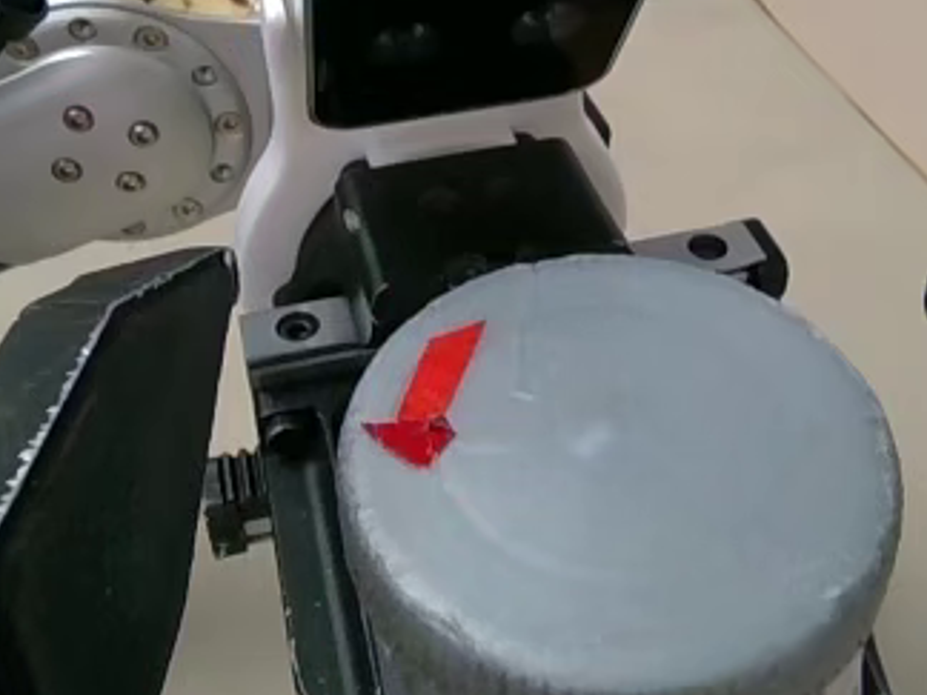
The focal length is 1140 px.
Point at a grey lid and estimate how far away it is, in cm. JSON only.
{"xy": [616, 484], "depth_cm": 8.6}
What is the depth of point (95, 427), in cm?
7.0
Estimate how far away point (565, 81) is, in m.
0.155
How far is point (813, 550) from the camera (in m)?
0.082
